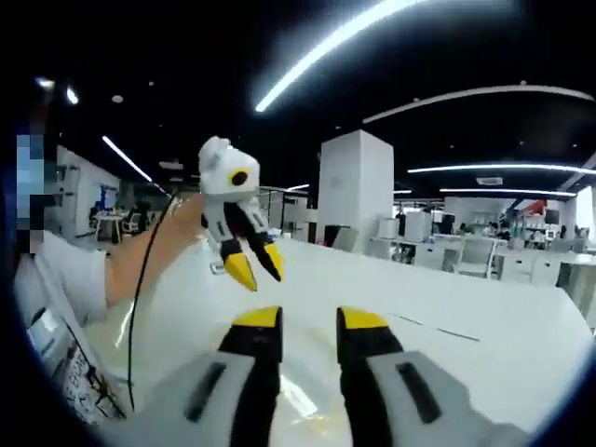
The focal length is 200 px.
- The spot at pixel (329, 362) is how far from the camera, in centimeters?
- 22.5cm
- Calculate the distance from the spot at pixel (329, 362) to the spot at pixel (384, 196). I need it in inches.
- 109.7in
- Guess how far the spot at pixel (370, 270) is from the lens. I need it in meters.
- 0.640m
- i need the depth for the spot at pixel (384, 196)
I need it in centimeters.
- 272.1cm
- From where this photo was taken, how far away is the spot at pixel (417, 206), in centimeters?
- 467.1cm
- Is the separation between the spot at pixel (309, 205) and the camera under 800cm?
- yes
